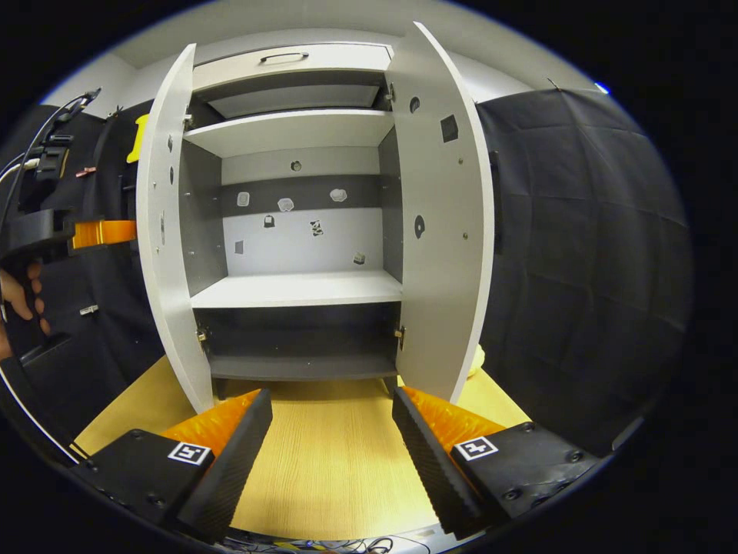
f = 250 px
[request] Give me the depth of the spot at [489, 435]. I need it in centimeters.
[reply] Its depth is about 7.1 centimeters.
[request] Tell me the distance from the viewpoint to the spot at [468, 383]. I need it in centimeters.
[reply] Approximately 61.2 centimeters.
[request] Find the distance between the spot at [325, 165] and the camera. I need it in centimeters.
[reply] Roughly 60.8 centimeters from the viewpoint.
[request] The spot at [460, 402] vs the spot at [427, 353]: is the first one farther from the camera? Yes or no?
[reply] Yes.
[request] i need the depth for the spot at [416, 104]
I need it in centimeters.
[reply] Maybe 29.2 centimeters.
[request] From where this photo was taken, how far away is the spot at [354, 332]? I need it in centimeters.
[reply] Somewhere near 69.3 centimeters.
